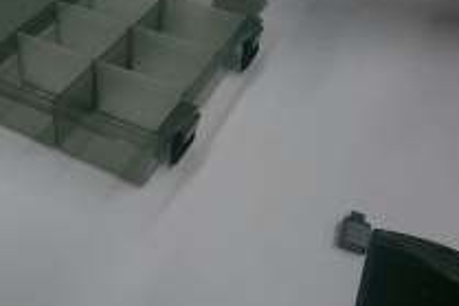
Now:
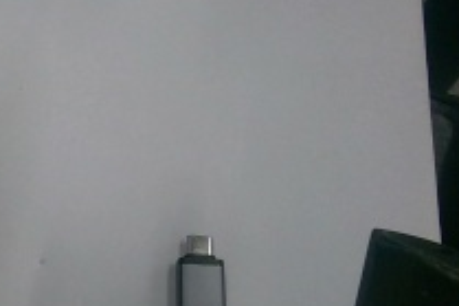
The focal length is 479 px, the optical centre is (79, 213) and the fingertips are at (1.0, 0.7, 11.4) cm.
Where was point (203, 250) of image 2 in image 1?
[360, 219]
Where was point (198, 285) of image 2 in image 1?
[354, 232]
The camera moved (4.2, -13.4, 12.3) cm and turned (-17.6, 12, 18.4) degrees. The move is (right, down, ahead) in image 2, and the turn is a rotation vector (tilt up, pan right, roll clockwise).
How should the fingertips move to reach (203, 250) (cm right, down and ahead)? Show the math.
Match in image 1: (360, 219)
Lens distortion: small
With the camera's turn undone = (360, 219) rotated by (17.6, -12, -18.4) degrees = (218, 3)
Shift in y = 3 - 250 = -247 px
Pixels from centre = 3 - 213 = -210 px
Depth = (focal length * move down - pixels from centre * move ahead) / shift = (479 * (-13.4) - (-210) * 12.3) / (-247) = (-6418.6 - (-2583)) / (-247) = -3835.6 / (-247) = 15.5 cm
Right of the camera = (x - centre x) * depth / focal length = (203 - 79) * 15.5 / 479 = 4.0 cm
Down from the camera = (y - centre y) * depth / focal length = (250 - 213) * 15.5 / 479 = 1.2 cm
From the fingertips = (right, down, depth) - fingertips = (4.0, 1.2, 15.5) - (1.0, 0.7, 11.4) = (3.0, 0.5, 4.1) cm
Between the fingers? no
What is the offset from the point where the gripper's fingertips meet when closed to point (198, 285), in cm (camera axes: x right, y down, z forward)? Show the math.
Match in image 1: (354, 232)
Lens distortion: small
With the camera's turn undone = (354, 232) rotated by (17.6, -12, -18.4) degrees = (215, 18)
Shift in y = 18 - 285 = -267 px
Pixels from centre = 18 - 213 = -195 px
Depth = (focal length * move down - pixels from centre * move ahead) / shift = (479 * (-13.4) - (-195) * 12.3) / (-267) = (-6418.6 - (-2398.5)) / (-267) = -4020.1 / (-267) = 15.1 cm
Right of the camera = (x - centre x) * depth / focal length = (198 - 79) * 15.1 / 479 = 3.8 cm
Down from the camera = (y - centre y) * depth / focal length = (285 - 213) * 15.1 / 479 = 2.3 cm
From the fingertips = (right, down, depth) - fingertips = (3.8, 2.3, 15.1) - (1.0, 0.7, 11.4) = (2.8, 1.6, 3.7) cm
Between the fingers? no
